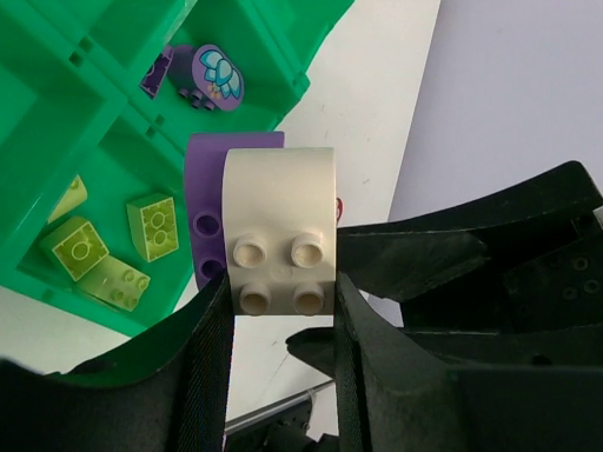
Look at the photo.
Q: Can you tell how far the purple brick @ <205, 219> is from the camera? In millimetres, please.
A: The depth at the purple brick @ <205, 219> is 143 mm.
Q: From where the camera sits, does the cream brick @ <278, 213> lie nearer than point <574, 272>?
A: yes
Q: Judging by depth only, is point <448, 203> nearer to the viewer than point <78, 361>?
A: no
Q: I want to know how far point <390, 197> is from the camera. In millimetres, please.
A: As far as I can tell, point <390, 197> is 801 mm from the camera.
